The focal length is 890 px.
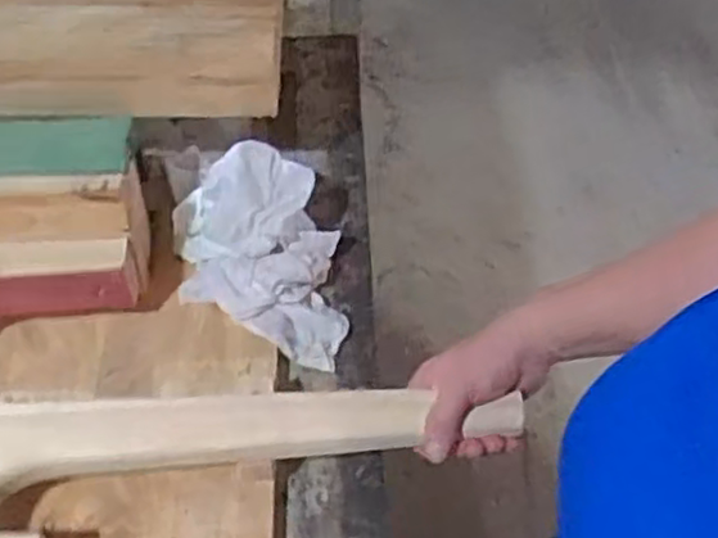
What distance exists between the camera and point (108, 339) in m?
0.739

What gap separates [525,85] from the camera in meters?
2.234

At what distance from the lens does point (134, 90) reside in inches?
29.83

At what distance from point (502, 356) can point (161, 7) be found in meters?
0.425

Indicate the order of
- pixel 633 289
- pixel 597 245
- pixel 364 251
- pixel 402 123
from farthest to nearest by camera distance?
pixel 402 123 > pixel 597 245 > pixel 364 251 > pixel 633 289

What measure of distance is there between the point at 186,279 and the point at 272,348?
10.7cm

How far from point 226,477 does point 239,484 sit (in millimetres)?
11

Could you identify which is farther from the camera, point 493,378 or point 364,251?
point 364,251

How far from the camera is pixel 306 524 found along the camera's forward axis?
0.661 m

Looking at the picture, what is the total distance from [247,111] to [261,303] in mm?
173

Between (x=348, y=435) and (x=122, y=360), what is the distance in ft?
0.708

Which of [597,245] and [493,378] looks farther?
[597,245]

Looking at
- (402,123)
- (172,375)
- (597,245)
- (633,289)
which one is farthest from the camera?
(402,123)

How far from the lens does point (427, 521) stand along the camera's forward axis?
1374 mm

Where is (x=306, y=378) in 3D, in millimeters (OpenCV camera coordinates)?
(-44, 91, 745)

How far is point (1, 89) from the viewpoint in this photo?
0.764 metres

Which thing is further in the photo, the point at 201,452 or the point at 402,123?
the point at 402,123

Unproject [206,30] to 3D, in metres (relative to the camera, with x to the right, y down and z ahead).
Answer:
(-0.131, -0.205, 0.765)

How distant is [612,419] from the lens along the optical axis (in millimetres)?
344

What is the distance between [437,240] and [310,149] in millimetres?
972

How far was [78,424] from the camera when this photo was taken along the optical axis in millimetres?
625

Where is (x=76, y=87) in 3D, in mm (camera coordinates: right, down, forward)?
(-241, -154, 761)

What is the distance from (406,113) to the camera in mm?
2142
